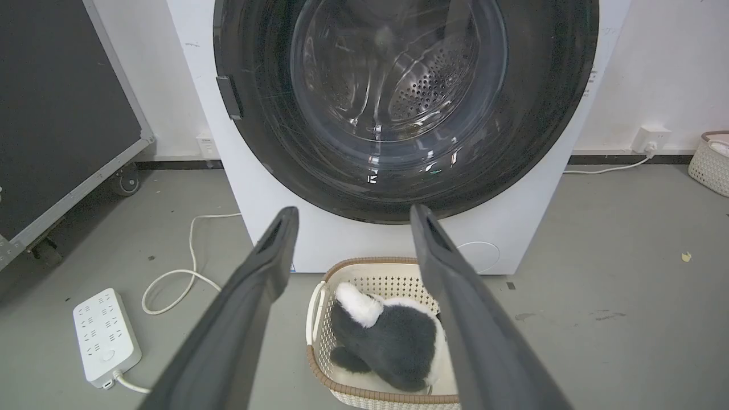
1. What is the Euclidean distance between the plush toy @ (393,342) and the spot at (320,140) in cm?
approximately 36.0 cm
2. Depth reading at the plush toy @ (393,342) in cm?
approximately 46.1 cm
3. The spot at (376,285) — depth in cm?
approximately 57.8 cm
4. camera to the spot at (320,140) distance pls
I need it in cm.
approximately 47.0 cm
5. At what distance from the camera does the spot at (187,267) appear in cm?
approximately 76.2 cm
